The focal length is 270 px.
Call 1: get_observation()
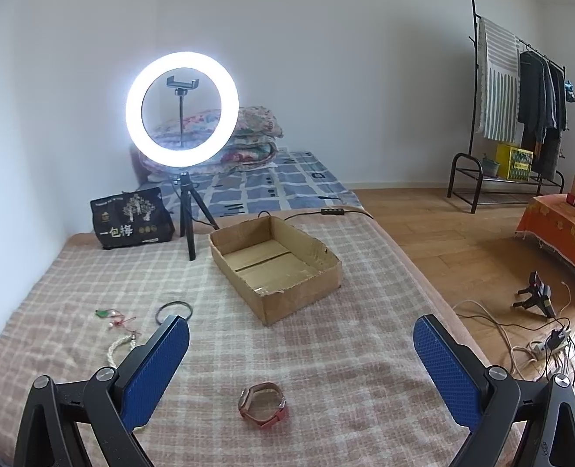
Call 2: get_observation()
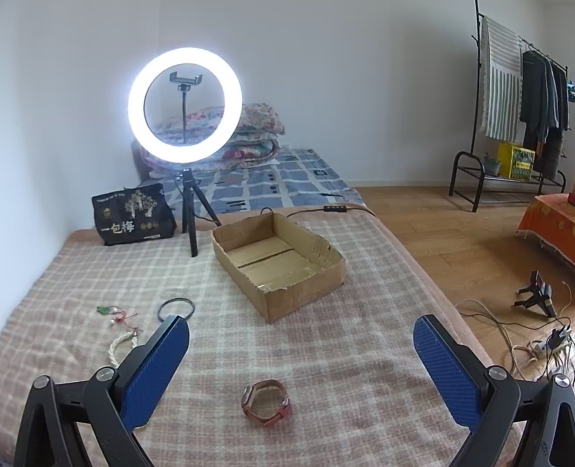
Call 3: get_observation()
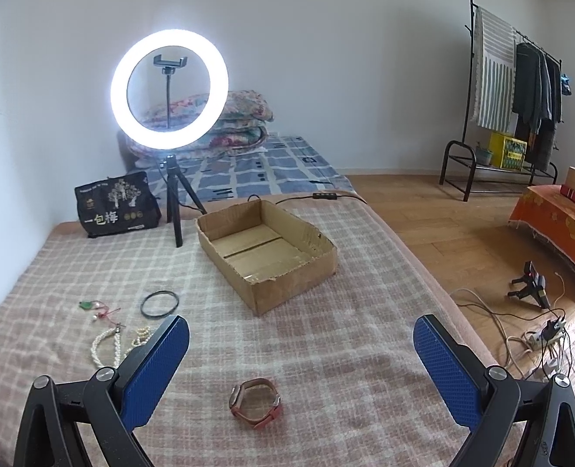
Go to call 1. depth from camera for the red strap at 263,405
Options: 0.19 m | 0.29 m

0.29 m

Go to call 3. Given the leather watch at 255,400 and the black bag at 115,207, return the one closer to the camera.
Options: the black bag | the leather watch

the leather watch

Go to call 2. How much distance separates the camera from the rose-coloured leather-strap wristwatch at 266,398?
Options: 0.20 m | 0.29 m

0.29 m

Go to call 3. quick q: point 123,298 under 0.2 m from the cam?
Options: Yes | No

No

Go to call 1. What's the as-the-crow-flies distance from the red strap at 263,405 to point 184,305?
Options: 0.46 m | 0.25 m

0.25 m

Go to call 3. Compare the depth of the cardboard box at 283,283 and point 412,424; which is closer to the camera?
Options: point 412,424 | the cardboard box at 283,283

point 412,424

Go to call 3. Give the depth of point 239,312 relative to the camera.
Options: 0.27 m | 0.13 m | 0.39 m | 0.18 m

0.39 m

